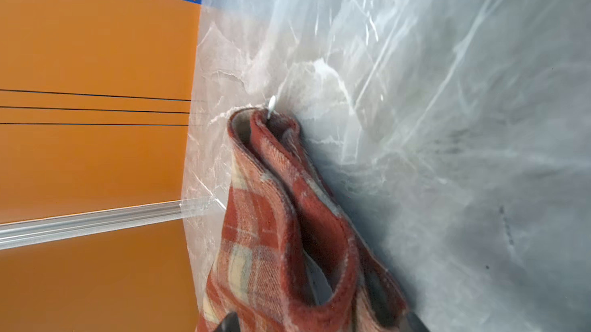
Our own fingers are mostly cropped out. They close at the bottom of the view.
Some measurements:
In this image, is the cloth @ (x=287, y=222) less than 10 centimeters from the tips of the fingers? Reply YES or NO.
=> YES
